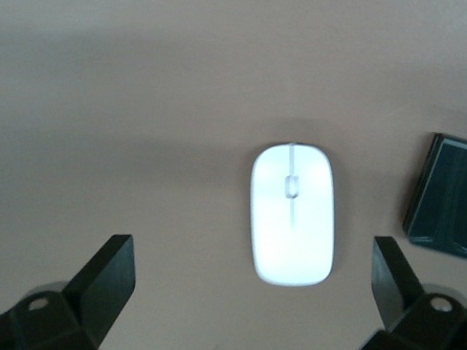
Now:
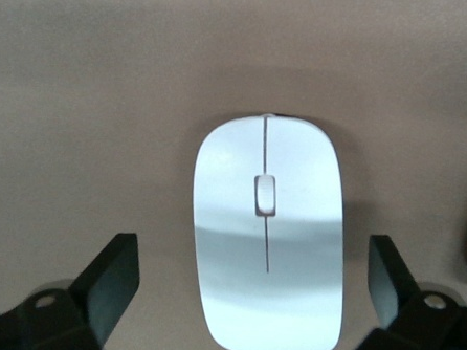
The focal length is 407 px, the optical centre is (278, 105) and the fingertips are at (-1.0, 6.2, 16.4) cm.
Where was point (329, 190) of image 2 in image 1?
[326, 184]
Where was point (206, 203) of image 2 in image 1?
[258, 191]
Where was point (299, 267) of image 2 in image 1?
[310, 226]
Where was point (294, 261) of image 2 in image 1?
[307, 223]
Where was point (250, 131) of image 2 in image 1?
[282, 152]
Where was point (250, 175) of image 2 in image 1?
[283, 176]
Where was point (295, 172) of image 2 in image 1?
[308, 174]
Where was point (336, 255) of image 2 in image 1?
[330, 219]
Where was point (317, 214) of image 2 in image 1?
[320, 196]
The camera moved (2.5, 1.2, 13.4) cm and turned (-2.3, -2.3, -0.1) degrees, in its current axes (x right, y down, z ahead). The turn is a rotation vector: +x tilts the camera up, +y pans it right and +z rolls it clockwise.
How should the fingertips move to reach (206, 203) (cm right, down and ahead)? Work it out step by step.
In image 1: (258, 191)
Lens distortion: small
Without the rotation = (258, 191) rotated by (2.3, 2.3, 0.1) degrees = (274, 174)
Disparity in x = 274 - 206 = 68 px
Pixels from centre = 274 - 278 = -4 px
Depth = (focal length × move right - pixels from centre × move ahead) / disparity = (407 × 2.5 - (-4) × 13.4) / 68 = (1017.5 - (-53.6)) / 68 = 1071.1 / 68 = 15.8 cm
Right of the camera = (x - centre x) × depth / focal length = (206 - 278) × 15.8 / 407 = -2.8 cm
Down from the camera = (y - centre y) × depth / focal length = (203 - 105) × 15.8 / 407 = 3.8 cm
Offset = (right, down, depth) - fingertips = (-2.8, 3.8, 15.8) - (-1.0, 6.2, 16.4) = (-1.8, -2.4, -0.6) cm
Between the fingers? no
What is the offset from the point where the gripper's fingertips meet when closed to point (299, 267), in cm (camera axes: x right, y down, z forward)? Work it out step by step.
In image 1: (310, 226)
Lens distortion: small
Without the rotation = (310, 226) rotated by (2.3, 2.3, 0.1) degrees = (326, 209)
Disparity in y = 209 - 267 = -58 px
Pixels from centre = 209 - 105 = 104 px
Depth = (focal length × move down - pixels from centre × move ahead) / disparity = (407 × 1.2 - 104 × 13.4) / (-58) = (488.4 - 1393.6) / (-58) = -905.2 / (-58) = 15.6 cm
Right of the camera = (x - centre x) × depth / focal length = (299 - 278) × 15.6 / 407 = 0.8 cm
Down from the camera = (y - centre y) × depth / focal length = (267 - 105) × 15.6 / 407 = 6.2 cm
Offset = (right, down, depth) - fingertips = (0.8, 6.2, 15.6) - (-1.0, 6.2, 16.4) = (1.8, 0.0, -0.8) cm
Between the fingers? yes
